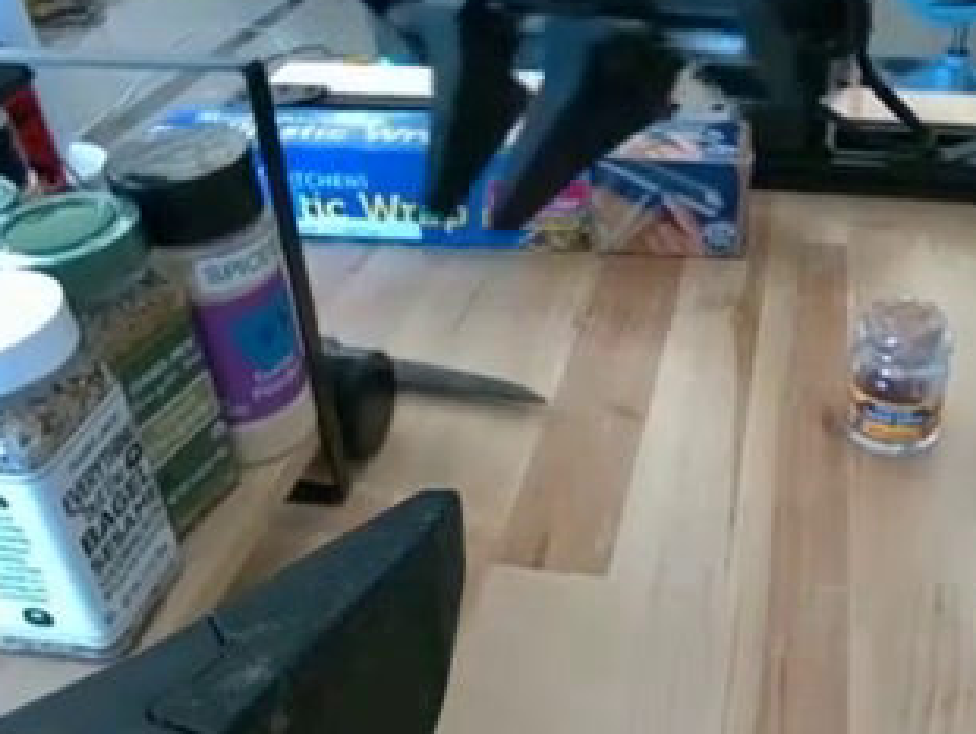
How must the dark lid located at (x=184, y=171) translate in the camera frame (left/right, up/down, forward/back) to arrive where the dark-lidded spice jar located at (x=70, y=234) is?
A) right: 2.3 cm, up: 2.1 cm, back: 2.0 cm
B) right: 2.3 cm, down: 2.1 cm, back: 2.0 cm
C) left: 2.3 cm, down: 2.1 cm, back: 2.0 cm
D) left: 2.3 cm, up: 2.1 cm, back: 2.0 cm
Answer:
C
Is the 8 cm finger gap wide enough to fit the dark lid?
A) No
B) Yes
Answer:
B
